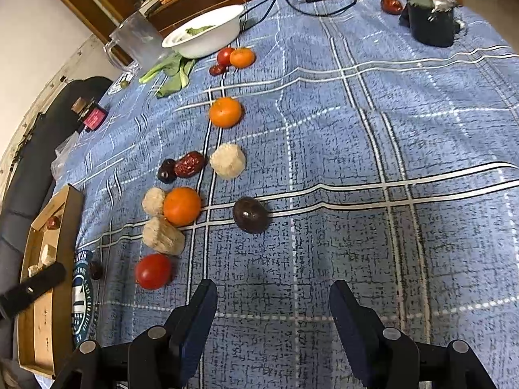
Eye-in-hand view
**please estimate depth for the dark round fruit @ (250, 213)**
17 centimetres

**please estimate depth for the orange @ (182, 204)**
19 centimetres

**Would a ruler show the dark round fruit @ (250, 213) as wider than 5 centimetres?**
No

